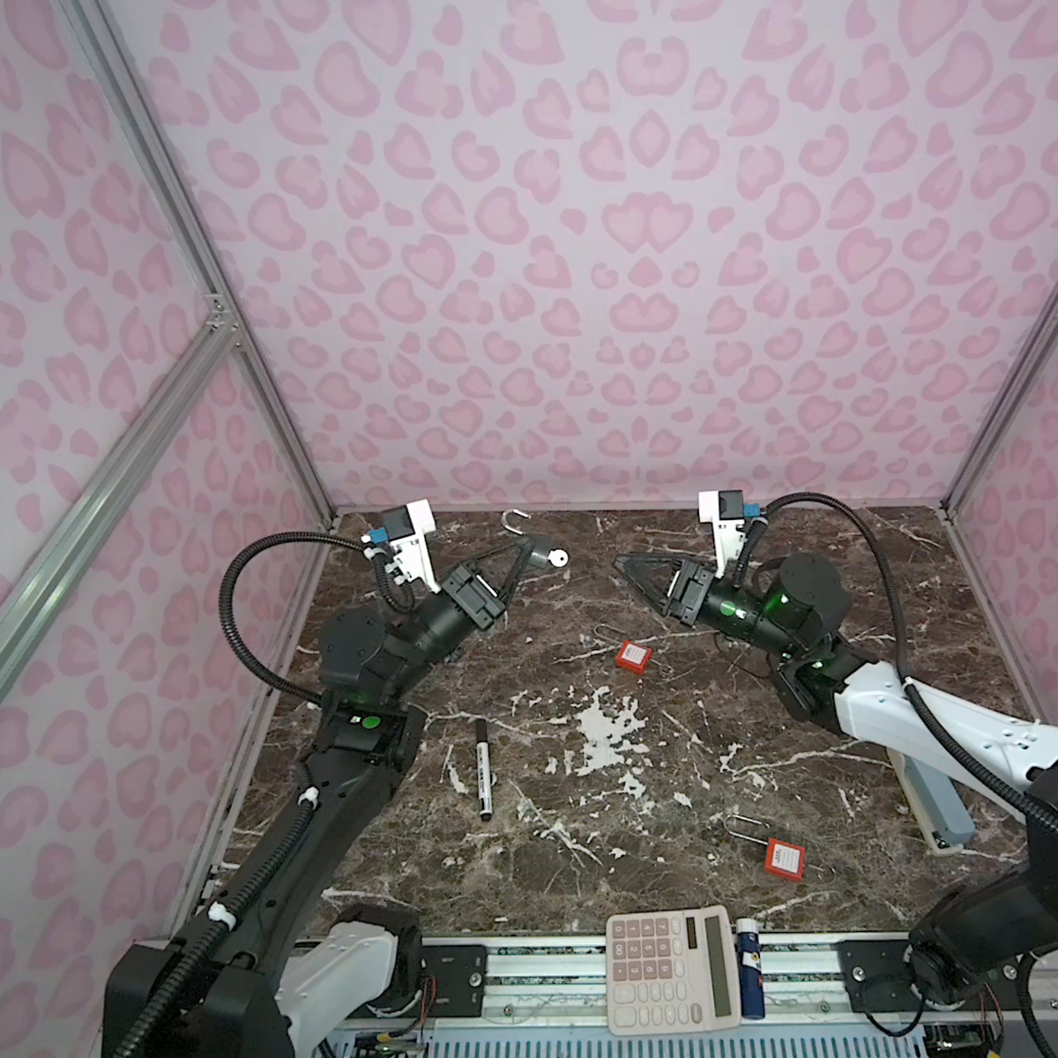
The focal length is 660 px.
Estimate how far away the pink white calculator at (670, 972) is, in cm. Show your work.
Edge pixels: (604, 977), (736, 966)
Actual span: about 14.7 cm
Span in the image = sqrt((736 - 604)^2 + (977 - 966)^2) = 132 px
Depth = focal length * actual span / span in the image = 660 * 14.7 / 132 = 73.5 cm
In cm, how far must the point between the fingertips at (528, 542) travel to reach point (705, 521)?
18.4
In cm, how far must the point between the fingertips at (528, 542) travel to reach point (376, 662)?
20.2
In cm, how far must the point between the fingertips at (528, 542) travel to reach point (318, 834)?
32.0
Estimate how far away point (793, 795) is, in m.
0.889
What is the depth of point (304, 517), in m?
1.219
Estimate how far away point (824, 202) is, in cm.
87.4
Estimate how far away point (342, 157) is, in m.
0.824
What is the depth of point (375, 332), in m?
1.000
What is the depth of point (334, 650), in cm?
53.8
